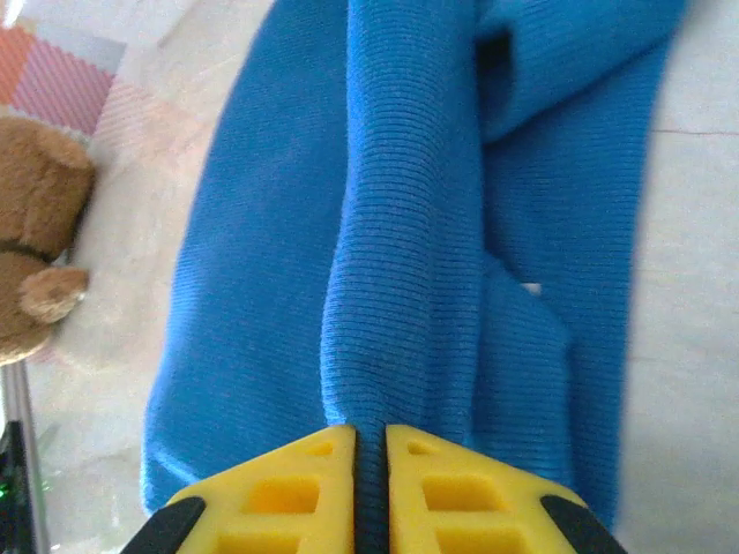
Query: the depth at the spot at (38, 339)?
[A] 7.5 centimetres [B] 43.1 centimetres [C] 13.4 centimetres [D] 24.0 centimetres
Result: [B] 43.1 centimetres
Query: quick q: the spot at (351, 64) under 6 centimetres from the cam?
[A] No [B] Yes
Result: [A] No
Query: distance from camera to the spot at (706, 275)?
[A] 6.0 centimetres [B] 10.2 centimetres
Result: [B] 10.2 centimetres
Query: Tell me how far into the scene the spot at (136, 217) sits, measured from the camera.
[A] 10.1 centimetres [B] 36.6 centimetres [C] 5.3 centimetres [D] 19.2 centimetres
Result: [B] 36.6 centimetres
